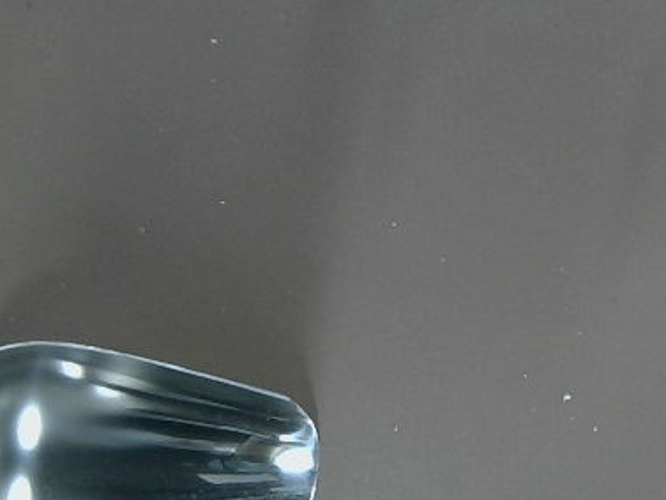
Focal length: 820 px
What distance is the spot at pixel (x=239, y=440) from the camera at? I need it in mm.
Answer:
325 mm
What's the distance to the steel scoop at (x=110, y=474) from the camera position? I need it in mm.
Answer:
314 mm
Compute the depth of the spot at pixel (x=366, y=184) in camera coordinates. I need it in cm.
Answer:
33.2 cm
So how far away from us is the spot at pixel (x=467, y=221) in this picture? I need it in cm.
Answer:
32.8 cm
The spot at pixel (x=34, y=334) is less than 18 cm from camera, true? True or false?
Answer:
false
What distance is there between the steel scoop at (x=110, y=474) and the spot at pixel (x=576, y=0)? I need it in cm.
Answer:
25.9 cm
